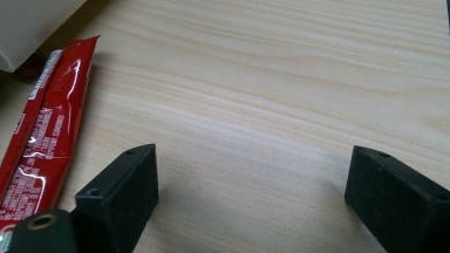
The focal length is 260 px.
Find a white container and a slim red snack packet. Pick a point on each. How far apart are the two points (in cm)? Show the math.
White container: pixel (18, 22), depth: about 10.5 cm
Slim red snack packet: pixel (25, 191), depth: about 9.2 cm
Difference in the image plane: about 6.9 cm
Depth difference = 10.5 - 9.2 = 1.3 cm
Total distance = sqrt(difference in the image plane^2 + depth difference^2) = sqrt(6.9^2 + 1.3^2) = 7.0 cm
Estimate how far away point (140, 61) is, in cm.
13.8
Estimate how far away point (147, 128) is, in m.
0.117
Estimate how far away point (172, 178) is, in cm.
10.5
